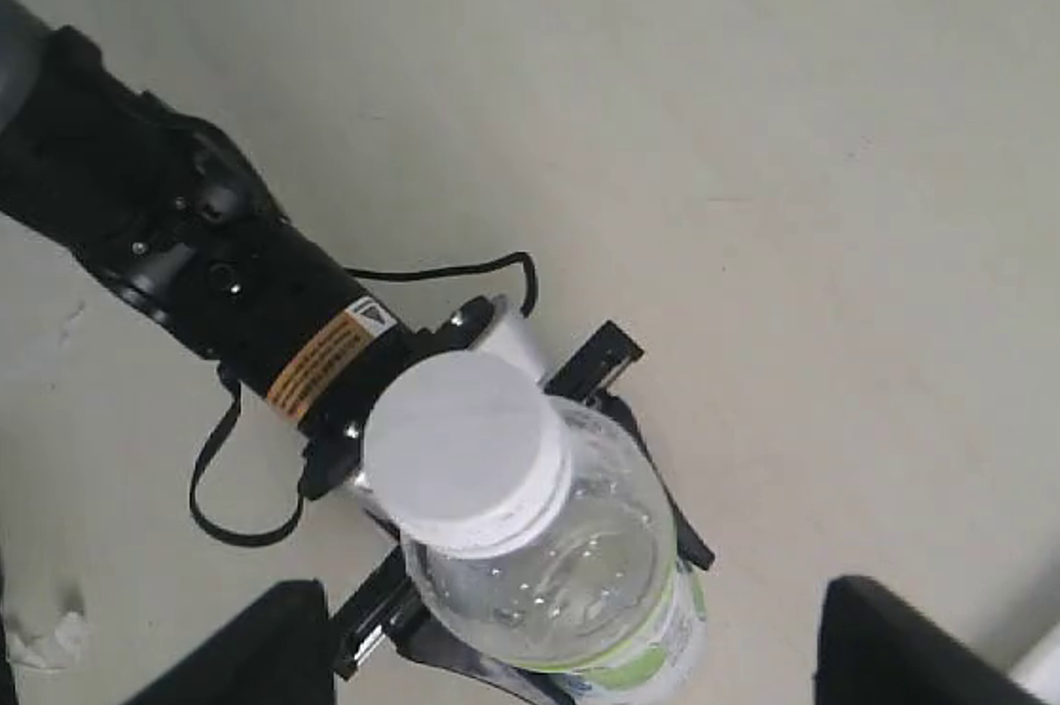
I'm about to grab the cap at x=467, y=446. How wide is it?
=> It's about 4.2 cm across.
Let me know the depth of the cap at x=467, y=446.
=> Roughly 18.2 cm.
